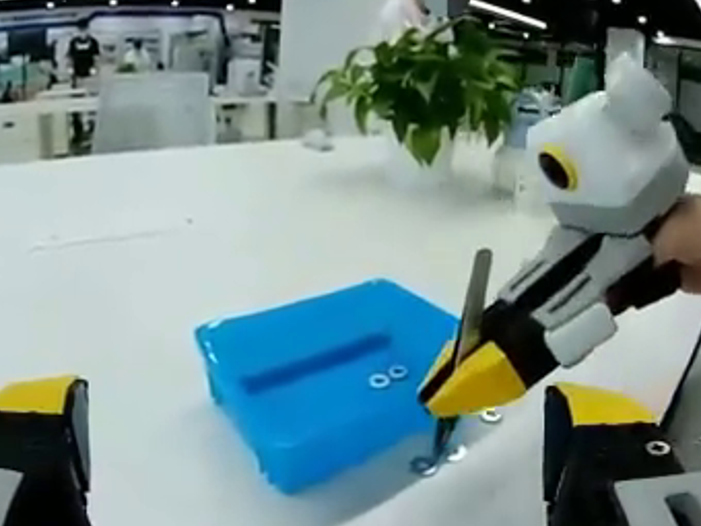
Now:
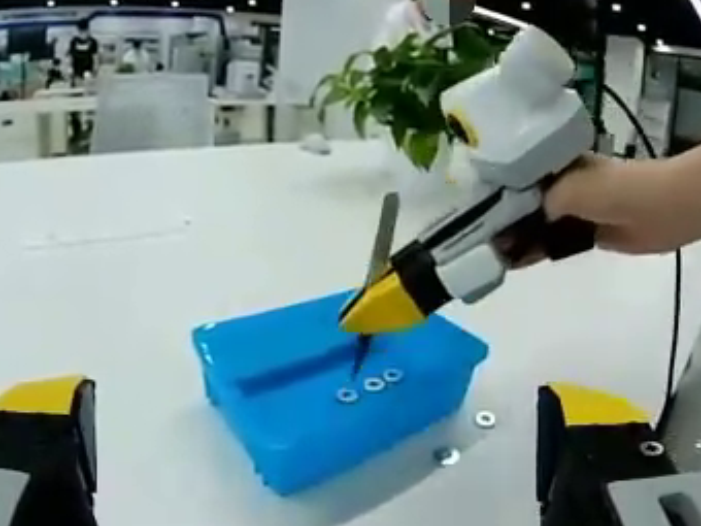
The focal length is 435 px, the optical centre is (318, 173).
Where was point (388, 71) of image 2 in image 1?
[389, 66]
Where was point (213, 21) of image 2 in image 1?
[213, 19]
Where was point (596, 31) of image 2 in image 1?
[596, 24]
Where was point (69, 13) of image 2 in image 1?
[68, 14]
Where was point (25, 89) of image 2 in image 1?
[26, 91]
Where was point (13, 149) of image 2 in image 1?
[15, 151]
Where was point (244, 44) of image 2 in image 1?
[244, 42]
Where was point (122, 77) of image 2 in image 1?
[123, 77]
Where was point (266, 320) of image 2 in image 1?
[270, 318]
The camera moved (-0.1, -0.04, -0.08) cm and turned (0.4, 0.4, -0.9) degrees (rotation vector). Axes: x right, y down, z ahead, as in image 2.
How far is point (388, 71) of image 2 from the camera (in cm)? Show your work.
Match in image 1: (389, 66)
Lens distortion: small
Without the rotation = (389, 66) rotated by (-0.4, -0.4, 0.9) degrees = (387, 70)
Disparity in x = 387 - 388 = -1 px, too small to triangulate
Depth by eye ≈ 77.3 cm
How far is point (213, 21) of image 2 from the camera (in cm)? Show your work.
Match in image 1: (213, 19)
Lens distortion: too large to triangulate
Depth by eye ≈ 488.5 cm
